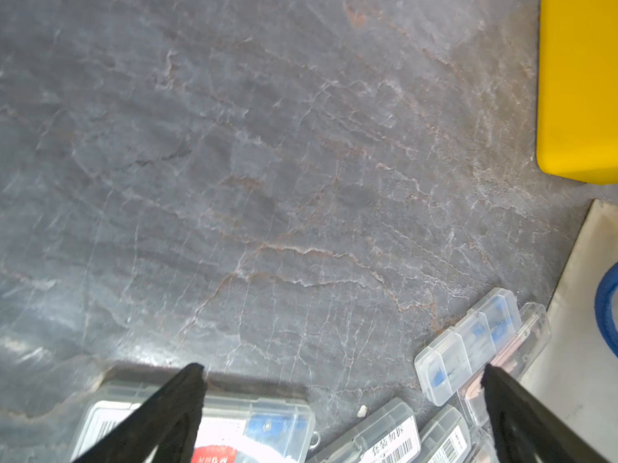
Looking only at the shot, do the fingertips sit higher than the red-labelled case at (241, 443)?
yes
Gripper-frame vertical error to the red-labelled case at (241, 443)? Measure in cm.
down 9.2 centimetres
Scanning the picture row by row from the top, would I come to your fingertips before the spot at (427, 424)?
yes
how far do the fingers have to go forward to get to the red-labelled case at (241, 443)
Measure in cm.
2.6 centimetres
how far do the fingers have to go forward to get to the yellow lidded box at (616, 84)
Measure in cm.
20.9 centimetres
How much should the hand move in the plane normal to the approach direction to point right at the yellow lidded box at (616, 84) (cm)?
right 24.5 centimetres, then up 7.9 centimetres
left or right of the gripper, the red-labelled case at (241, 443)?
left
